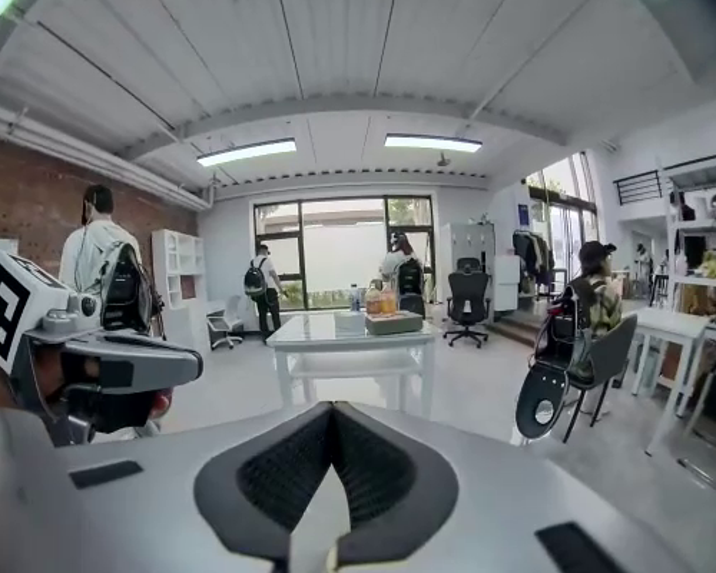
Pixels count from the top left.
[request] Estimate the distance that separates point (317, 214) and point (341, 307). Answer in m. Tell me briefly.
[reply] My estimate is 1.92 meters.
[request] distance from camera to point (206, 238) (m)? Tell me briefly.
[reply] It's about 3.64 meters away.
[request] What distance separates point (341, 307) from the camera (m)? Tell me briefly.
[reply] I'd estimate 4.29 meters.
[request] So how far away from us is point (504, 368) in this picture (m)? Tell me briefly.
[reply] The camera is 2.08 meters from point (504, 368).
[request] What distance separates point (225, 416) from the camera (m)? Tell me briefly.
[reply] It's 1.39 meters away.
